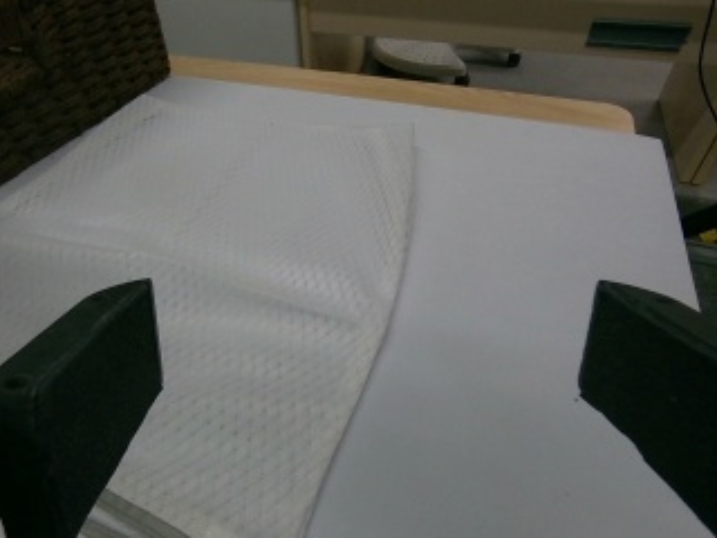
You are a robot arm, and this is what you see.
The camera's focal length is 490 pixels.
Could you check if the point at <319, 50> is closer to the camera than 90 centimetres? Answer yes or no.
no
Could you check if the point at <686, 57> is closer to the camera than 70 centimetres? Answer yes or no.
no
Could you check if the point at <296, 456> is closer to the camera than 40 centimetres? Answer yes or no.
yes
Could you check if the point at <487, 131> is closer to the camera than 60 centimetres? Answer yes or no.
yes
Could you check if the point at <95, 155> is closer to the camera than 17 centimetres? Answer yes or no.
no
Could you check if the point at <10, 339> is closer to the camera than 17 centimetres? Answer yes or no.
no
